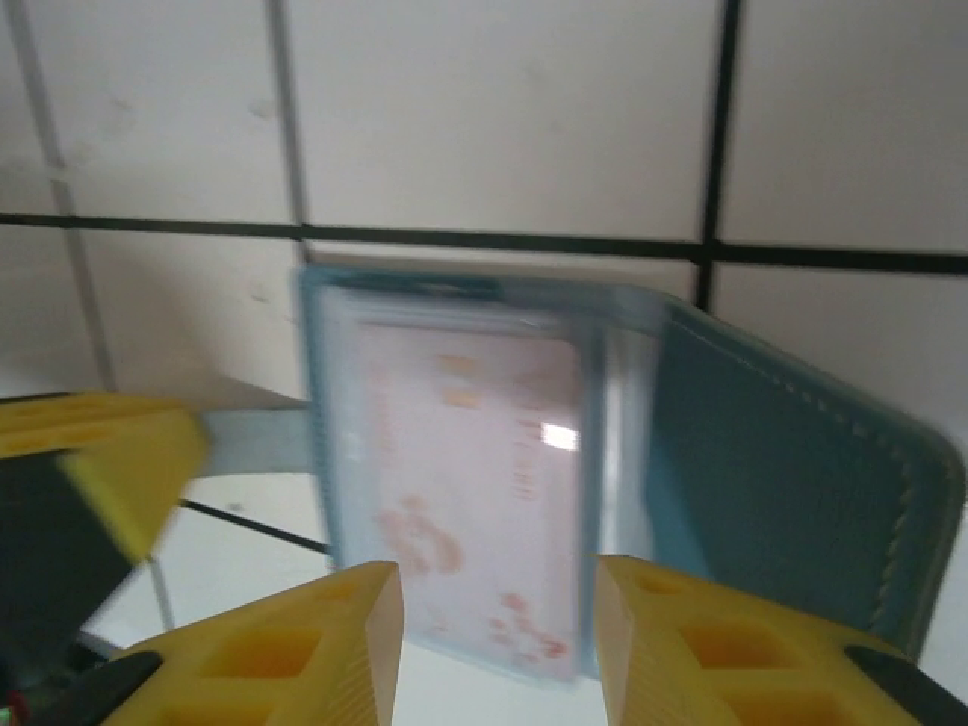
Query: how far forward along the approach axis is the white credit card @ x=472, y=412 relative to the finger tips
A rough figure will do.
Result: 0.05 metres
